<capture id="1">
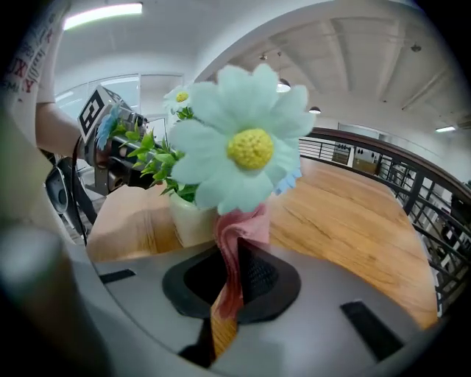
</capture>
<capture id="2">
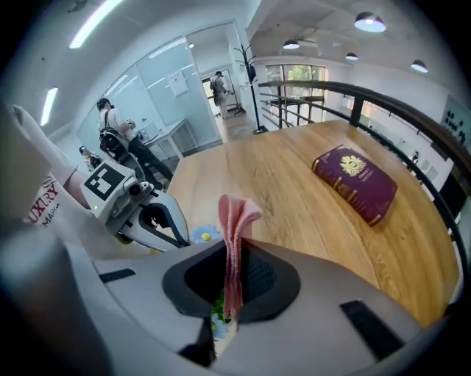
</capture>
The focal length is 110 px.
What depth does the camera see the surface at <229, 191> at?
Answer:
Estimated at 32.4 cm.
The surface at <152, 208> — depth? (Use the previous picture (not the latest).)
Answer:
Around 20.0 cm.
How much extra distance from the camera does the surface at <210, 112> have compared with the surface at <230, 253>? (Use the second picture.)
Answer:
Just about 196.8 cm.
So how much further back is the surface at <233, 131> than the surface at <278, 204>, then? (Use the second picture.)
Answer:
Roughly 235.4 cm farther from the camera.
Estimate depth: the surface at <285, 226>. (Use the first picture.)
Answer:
I'd say 16.6 cm.
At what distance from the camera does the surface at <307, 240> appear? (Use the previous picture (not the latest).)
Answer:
14.1 cm.
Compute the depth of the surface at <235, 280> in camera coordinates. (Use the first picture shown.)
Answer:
Looks like 8.9 cm.
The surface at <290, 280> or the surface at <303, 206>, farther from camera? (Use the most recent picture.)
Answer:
The surface at <303, 206> is the farther one.
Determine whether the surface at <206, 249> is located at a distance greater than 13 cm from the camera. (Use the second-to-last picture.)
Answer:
no
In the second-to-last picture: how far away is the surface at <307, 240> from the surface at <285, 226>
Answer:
roughly 3.9 cm
